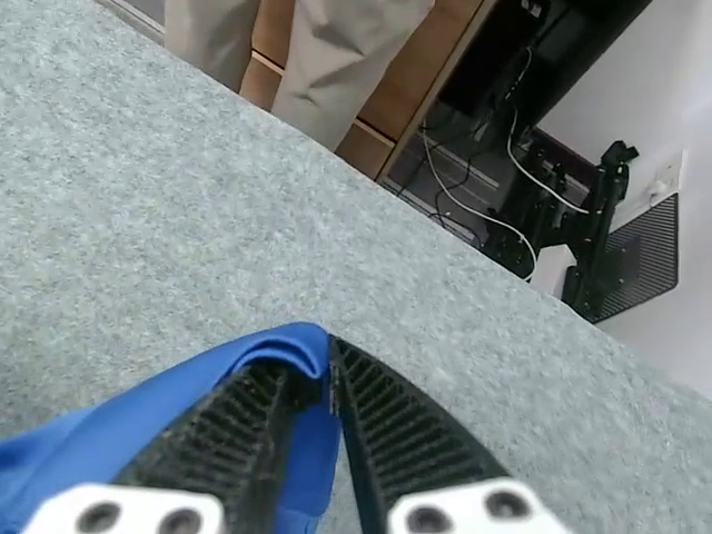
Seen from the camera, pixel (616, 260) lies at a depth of 872mm.
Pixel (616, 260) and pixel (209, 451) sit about 921mm from each other.
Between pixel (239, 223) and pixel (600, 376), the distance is 255mm.
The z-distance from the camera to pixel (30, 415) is 245mm.
